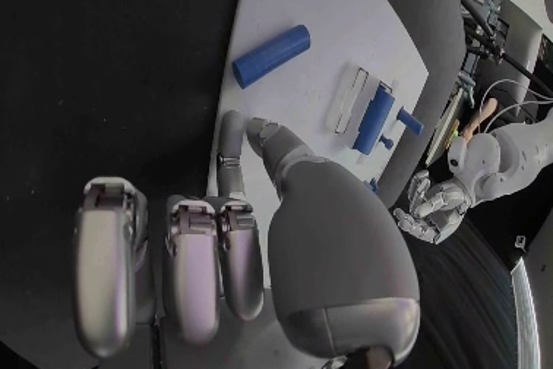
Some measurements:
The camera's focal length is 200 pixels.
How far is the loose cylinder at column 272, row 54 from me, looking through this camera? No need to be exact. 4 in
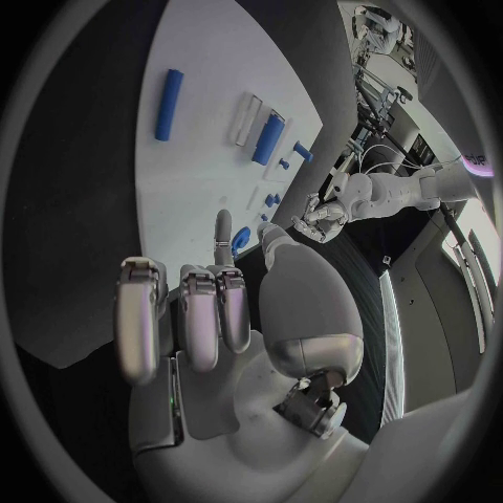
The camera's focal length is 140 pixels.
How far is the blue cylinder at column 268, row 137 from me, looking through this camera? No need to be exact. 7 in
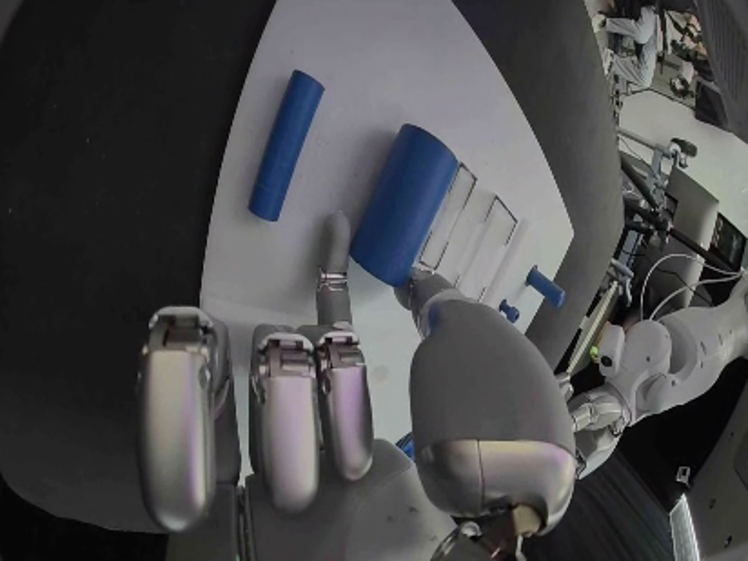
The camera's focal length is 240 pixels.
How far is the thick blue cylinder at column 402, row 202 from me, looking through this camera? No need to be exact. 4 in
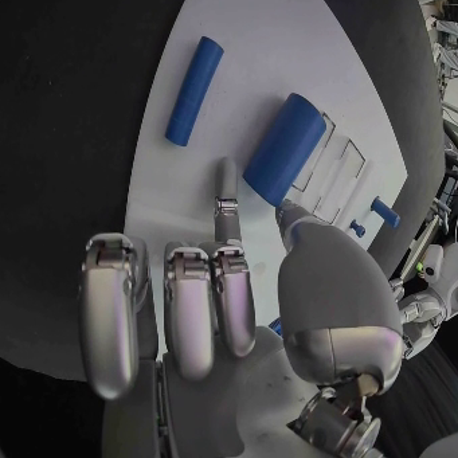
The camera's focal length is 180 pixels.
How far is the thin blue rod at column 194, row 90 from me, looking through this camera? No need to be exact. 3 in
